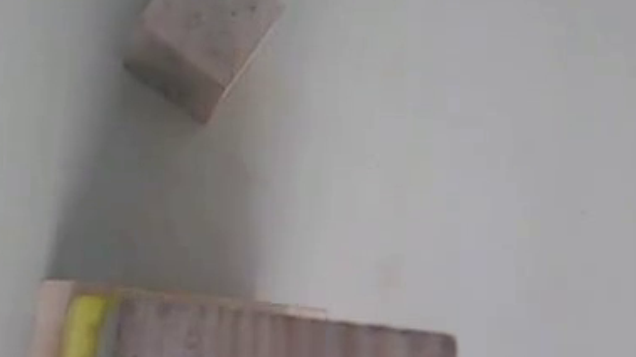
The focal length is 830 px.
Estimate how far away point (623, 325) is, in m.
0.360
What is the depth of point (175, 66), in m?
0.296
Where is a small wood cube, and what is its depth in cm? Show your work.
Position in the image: (202, 27)
Opposite edges: (151, 0), (245, 65)
Apparent span = sqrt((245 - 151)^2 + (65 - 0)^2) = 114 px
Physical span: about 3.9 cm
Distance from the camera = focal length * physical span / apparent span = 830 * 3.9 / 114 = 28.4 cm
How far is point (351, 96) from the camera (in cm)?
34.8
